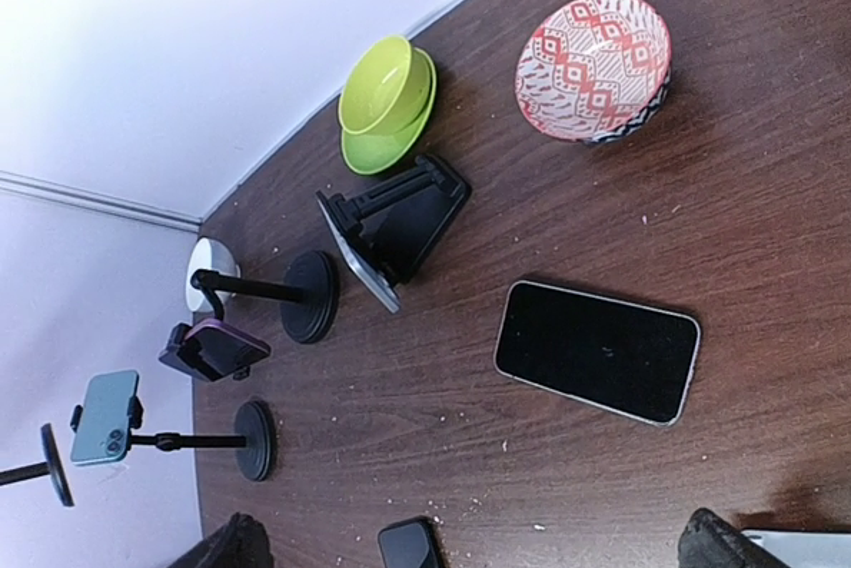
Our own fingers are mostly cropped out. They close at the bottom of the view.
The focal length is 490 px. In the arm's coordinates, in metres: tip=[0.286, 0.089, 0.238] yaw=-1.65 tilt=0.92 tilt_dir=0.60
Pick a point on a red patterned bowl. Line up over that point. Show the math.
Red patterned bowl: at (592, 77)
Going straight down, the gripper lands at: (710, 446)
Error right in the image ≈ -0.044 m
Error up in the image ≈ 0.271 m
Image right, in the arm's axes = (cos(yaw), sin(yaw)) = (cos(-1.65), sin(-1.65)) = (-0.079, -0.997)
Image up, in the arm's axes = (-sin(yaw), cos(yaw)) = (0.997, -0.079)
Move = error right × image right + error up × image up = -0.044 × (-0.079, -0.997) + 0.271 × (0.997, -0.079) = (0.274, 0.022) m
New position = tip + move = (0.286, 0.089) + (0.274, 0.022) = (0.560, 0.111) m
Length of the move = √(0.274² + 0.022²) = 0.275 m
Lined up before the move (within 0.02 m)? 0.275 ≥ 0.02, so no
